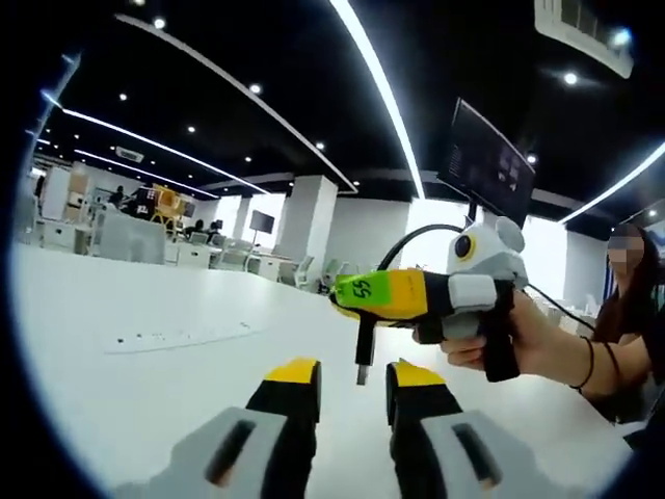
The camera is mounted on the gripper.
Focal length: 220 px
From the lens, pixel 456,355 is about 0.17m away.
Pixel 220,127 appears at a camera distance of 3.01m.
Seen from the camera, pixel 293,126 lies at a depth of 2.85m.
From the camera's viewpoint, the closer of pixel 402,104 and pixel 173,345 is pixel 173,345.
In this photo, of pixel 321,286 and pixel 448,111, the one closer to the camera is pixel 448,111.
